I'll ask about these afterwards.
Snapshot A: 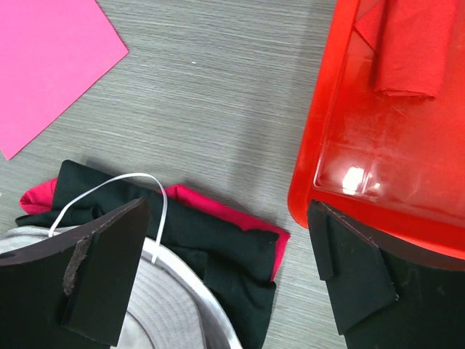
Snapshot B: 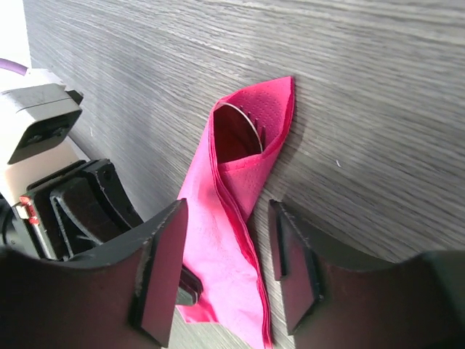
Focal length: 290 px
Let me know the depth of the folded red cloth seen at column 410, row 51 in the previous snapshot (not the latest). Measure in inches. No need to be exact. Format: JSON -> {"value_in": 9}
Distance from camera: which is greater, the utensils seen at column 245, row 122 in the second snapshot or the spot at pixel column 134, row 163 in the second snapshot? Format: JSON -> {"value": "spot at pixel column 134, row 163 in the second snapshot"}
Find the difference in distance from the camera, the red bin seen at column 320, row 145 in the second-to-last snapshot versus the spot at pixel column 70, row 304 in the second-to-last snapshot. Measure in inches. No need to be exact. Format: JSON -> {"value_in": 4}
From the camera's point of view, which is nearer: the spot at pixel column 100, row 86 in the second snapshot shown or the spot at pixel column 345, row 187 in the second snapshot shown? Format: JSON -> {"value": "spot at pixel column 345, row 187 in the second snapshot shown"}
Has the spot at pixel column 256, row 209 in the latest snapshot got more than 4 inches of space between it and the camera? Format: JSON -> {"value": true}
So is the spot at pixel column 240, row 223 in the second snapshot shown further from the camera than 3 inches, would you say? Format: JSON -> {"value": true}
